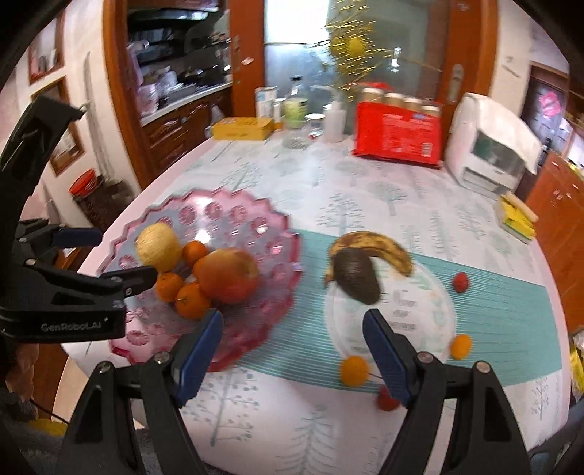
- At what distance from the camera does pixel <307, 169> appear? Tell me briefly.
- Depth: 50.3 cm.
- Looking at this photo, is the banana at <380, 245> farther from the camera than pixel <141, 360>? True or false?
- true
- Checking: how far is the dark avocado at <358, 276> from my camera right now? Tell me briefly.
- It's roughly 26.0 cm from the lens.
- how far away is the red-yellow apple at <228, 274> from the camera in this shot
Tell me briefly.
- The camera is 22.3 cm from the red-yellow apple at <228, 274>.
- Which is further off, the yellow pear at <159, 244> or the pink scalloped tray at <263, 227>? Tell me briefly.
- The farther one is the pink scalloped tray.
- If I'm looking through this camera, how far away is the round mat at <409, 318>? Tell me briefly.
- Somewhere near 26.8 cm.
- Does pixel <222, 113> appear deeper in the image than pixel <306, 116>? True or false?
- true
